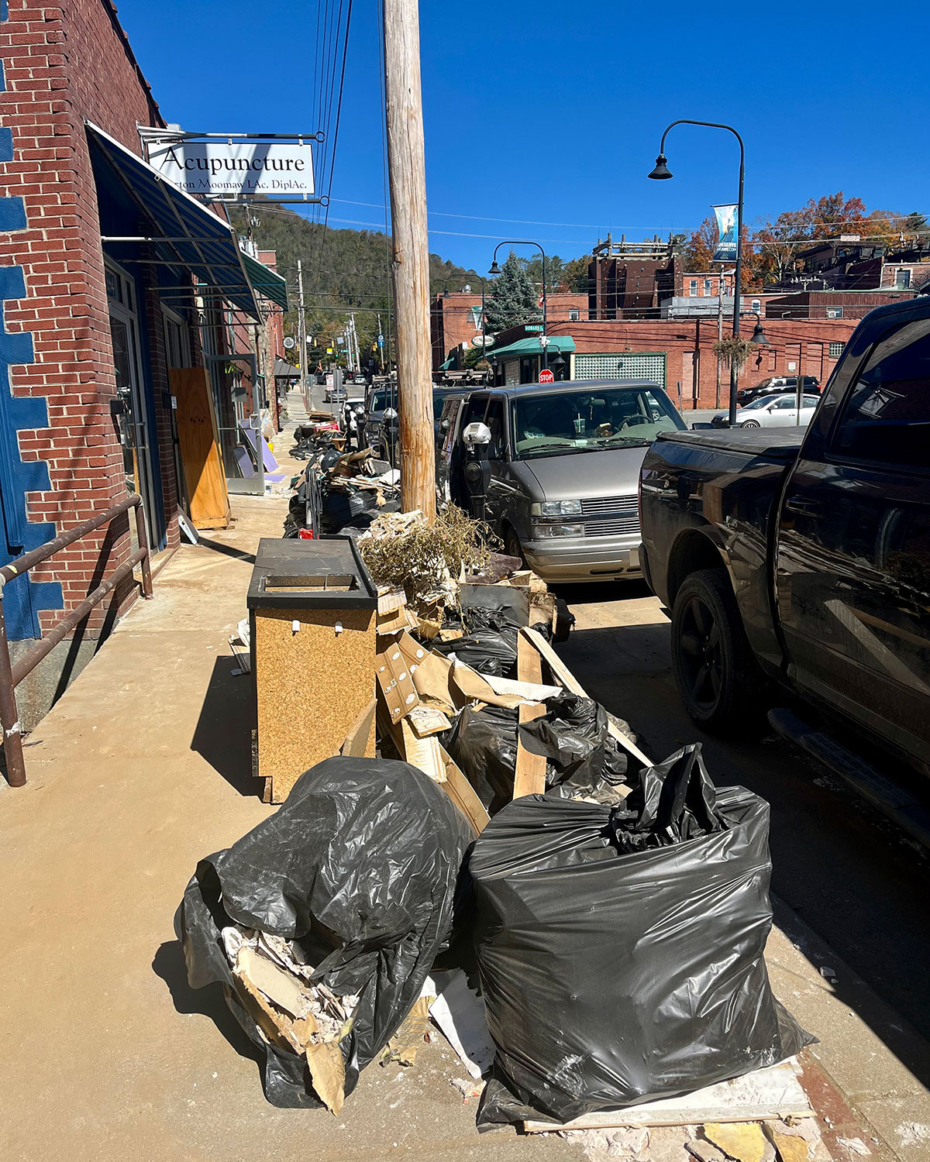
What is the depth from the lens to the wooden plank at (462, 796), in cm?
346.7
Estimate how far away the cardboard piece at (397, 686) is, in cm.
400.8
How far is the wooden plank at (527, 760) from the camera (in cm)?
346.1
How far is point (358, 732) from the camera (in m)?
3.76
